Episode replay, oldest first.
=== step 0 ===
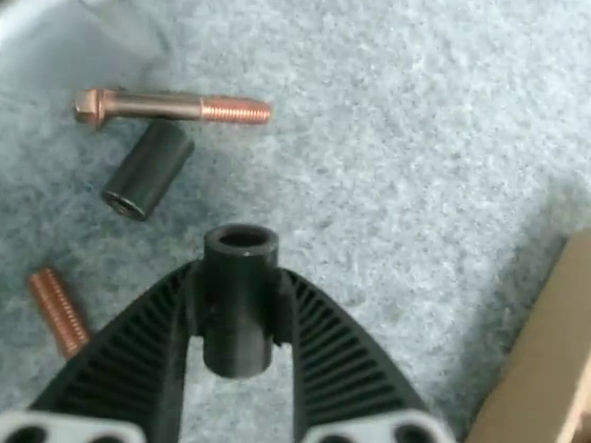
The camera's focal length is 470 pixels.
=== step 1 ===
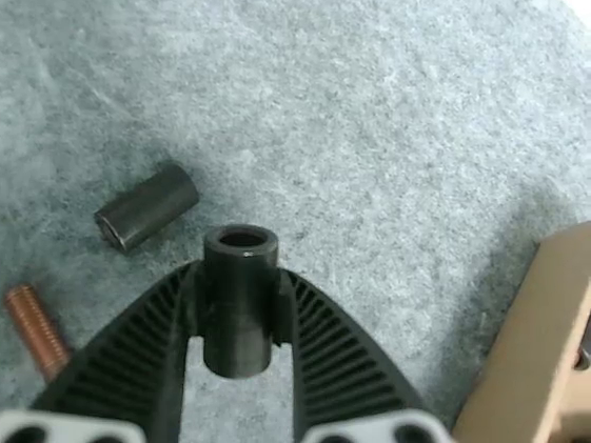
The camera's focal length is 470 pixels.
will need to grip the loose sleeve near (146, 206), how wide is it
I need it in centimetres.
~1.7 centimetres.
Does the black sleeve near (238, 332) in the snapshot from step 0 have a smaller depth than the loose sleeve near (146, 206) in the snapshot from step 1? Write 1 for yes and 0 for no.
1
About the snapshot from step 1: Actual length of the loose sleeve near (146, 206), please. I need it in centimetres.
~3.6 centimetres.
